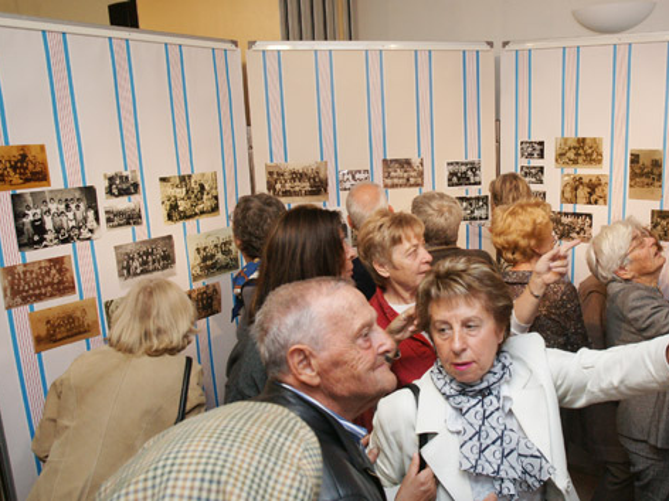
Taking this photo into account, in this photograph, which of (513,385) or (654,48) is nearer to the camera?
(513,385)

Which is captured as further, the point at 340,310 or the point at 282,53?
the point at 282,53

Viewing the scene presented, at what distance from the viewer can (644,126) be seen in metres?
4.00

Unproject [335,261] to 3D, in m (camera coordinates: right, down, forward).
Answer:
(0.00, 0.04, 2.68)

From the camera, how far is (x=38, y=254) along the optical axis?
3.25m

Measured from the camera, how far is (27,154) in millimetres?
3155

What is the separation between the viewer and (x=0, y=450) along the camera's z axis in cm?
307

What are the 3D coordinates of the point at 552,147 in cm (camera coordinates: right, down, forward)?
(147, -70, 435)

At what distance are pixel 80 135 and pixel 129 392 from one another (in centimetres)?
144

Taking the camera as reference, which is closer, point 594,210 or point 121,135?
point 121,135

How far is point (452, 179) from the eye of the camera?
4643mm

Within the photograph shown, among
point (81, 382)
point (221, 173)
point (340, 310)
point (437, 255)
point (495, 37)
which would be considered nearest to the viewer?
point (340, 310)

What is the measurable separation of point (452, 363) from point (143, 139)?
2383 mm

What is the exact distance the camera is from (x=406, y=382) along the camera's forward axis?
8.42 feet

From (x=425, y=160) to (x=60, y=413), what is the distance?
289 cm

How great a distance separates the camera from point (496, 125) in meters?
4.65

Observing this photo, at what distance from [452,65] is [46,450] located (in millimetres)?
3411

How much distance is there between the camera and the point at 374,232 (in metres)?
2.88

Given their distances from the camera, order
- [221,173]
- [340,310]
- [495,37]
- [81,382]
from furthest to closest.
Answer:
[495,37] → [221,173] → [81,382] → [340,310]

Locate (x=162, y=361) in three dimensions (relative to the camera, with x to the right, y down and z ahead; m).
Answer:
(-0.71, 0.46, 2.71)

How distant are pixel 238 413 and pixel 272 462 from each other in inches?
6.3

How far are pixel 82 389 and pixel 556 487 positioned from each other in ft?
5.98

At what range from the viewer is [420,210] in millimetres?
3559
